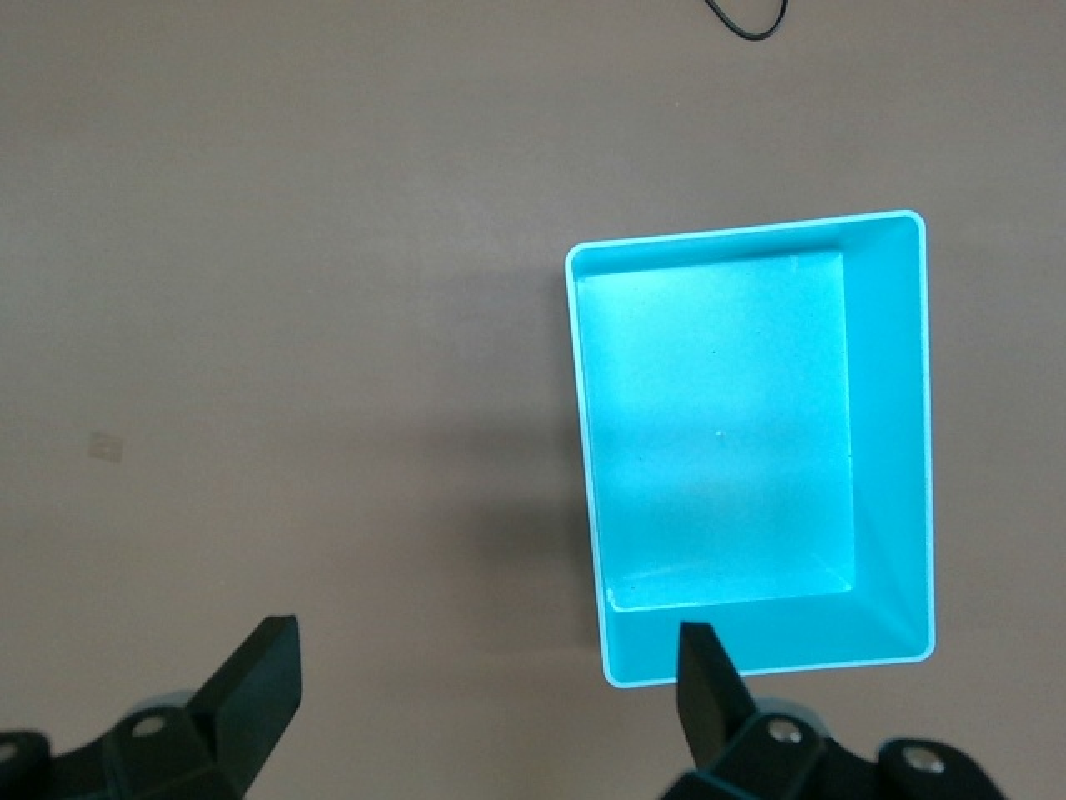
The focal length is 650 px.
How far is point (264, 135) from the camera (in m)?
0.526
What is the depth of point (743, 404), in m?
0.546
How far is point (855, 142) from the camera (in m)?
0.518
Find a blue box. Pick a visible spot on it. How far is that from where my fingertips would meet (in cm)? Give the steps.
Where the fingertips would meet: pixel (494, 637), depth ≈ 16.4 cm
Blue box: pixel (753, 359), depth ≈ 54.1 cm
Forward = object depth - fingertip depth = 54.1 - 16.4 = 37.7 cm
Right of the fingertips ≈ 19.3 cm
Down from the fingertips ≈ -9.6 cm
Total distance = sqrt(forward^2 + right^2 + down^2) = sqrt(37.7^2 + 19.3^2 + (-9.6)^2) = 43.4 cm
